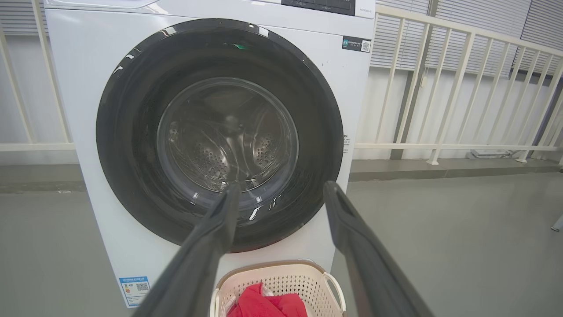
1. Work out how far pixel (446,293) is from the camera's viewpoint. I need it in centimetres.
around 75.7 centimetres
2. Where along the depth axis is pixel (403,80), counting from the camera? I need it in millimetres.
around 1483 millimetres
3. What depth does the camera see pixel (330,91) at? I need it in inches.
around 17.5 inches
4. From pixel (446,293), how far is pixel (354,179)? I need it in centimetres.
around 86.8 centimetres
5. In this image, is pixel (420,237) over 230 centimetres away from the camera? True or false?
false
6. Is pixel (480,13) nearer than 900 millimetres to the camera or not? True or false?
false
